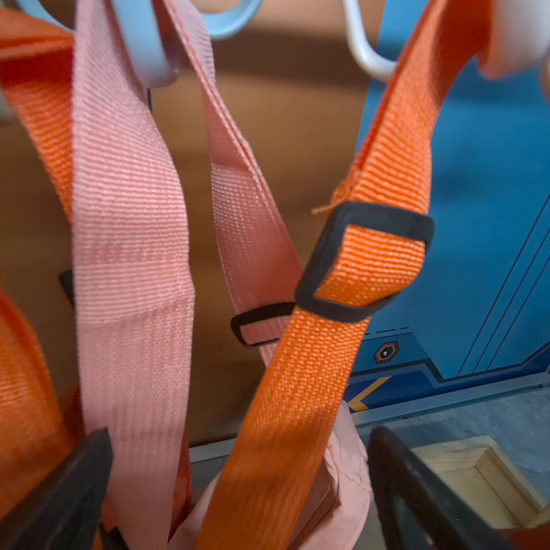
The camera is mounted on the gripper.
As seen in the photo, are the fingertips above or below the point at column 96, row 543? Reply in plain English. The fingertips appear above the point at column 96, row 543 in the photo.
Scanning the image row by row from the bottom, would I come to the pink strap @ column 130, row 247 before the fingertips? No.
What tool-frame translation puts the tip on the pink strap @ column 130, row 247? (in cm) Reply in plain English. To bring the fingertips to the pink strap @ column 130, row 247, the gripper must move 3.2 cm to the left, 5.4 cm up and 2.0 cm forward.
